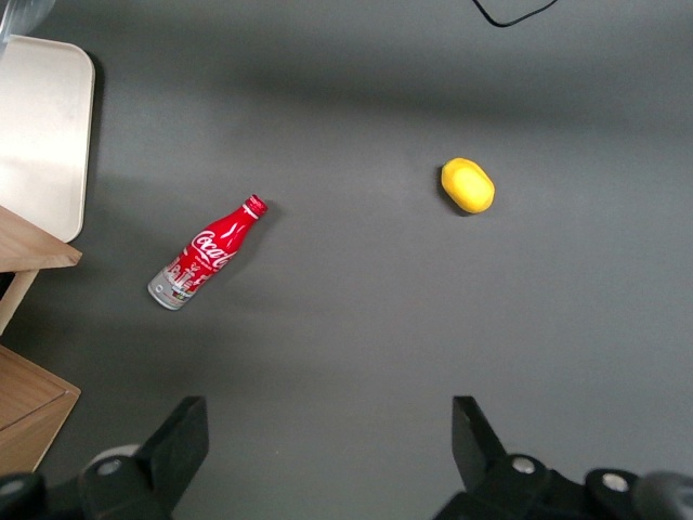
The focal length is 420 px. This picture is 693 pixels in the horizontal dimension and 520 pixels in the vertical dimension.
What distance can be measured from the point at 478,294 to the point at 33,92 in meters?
0.687

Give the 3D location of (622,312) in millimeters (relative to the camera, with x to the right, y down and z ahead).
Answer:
(410, 79, 626)

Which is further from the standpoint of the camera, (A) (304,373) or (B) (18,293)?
(A) (304,373)

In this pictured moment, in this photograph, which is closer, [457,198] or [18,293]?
[18,293]

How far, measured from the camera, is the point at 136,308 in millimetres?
603

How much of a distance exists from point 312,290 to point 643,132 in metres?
0.535

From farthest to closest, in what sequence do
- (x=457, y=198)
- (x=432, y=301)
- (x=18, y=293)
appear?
(x=432, y=301)
(x=457, y=198)
(x=18, y=293)

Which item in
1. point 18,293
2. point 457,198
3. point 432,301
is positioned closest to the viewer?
point 18,293

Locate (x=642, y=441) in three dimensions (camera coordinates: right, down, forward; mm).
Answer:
(456, 283, 647)

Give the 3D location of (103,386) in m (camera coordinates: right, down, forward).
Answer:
(-0.367, 0.186, 0.613)

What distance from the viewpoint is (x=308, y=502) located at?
0.639 metres

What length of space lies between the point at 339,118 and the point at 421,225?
19.2 centimetres

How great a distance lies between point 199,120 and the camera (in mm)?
580

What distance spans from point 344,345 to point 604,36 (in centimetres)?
57.9

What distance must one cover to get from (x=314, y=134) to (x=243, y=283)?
235 mm

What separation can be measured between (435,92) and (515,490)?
1.913 ft

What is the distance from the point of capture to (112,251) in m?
0.594

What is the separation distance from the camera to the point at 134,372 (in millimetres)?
612

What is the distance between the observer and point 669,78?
1.958 feet

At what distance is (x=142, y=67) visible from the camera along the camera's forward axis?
571 millimetres

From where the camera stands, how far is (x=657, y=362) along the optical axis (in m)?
0.636

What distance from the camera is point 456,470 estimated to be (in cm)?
64.1

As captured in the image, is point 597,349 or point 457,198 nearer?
point 457,198
